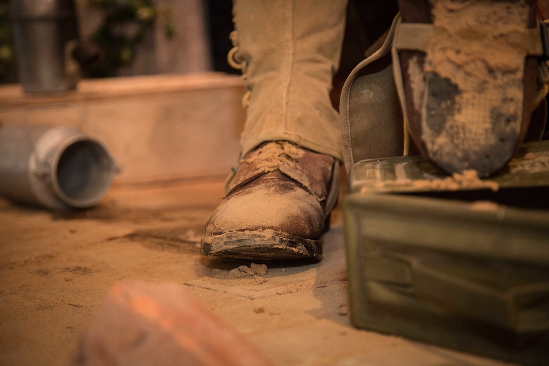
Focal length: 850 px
Operator: how wide would u say the dust-covered boot @ (275, 204) is
Robot: 11.1 centimetres
Operator: Tell me the distance from the viewpoint to the boot sole @ (261, 245).
Robot: 72.9 centimetres
